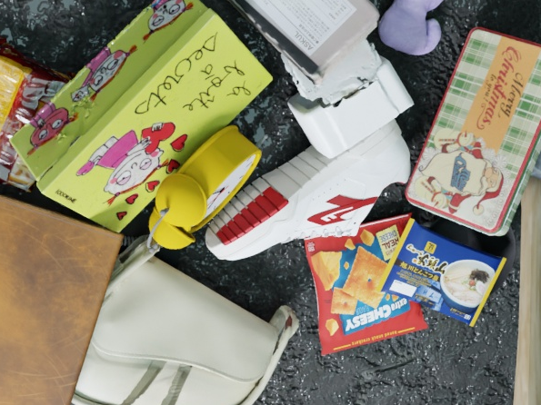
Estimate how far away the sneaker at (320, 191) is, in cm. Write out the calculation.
Edges: (205, 230), (411, 166)
True size across the view ≈ 23.0 cm
Size in the image = √((411 − 205)² + (230 − 166)²) = 216 px
Focal length ≈ 830 px
Distance from the camera = focal length × true size / size in the image = 830 × 23.0 / 216 = 88.4 cm
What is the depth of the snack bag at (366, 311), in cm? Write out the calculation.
Edges: (363, 224), (381, 340)
True size across the view ≈ 13.5 cm
Size in the image = √((381 − 363)² + (340 − 224)²) = 117 px
Distance from the camera = focal length × true size / size in the image = 830 × 13.5 / 117 = 95.8 cm
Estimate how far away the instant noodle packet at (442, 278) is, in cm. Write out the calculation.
Edges: (393, 255), (489, 295)
True size across the view ≈ 11.5 cm
Size in the image = √((489 − 393)² + (295 − 255)²) = 104 px
Distance from the camera = focal length × true size / size in the image = 830 × 11.5 / 104 = 91.8 cm
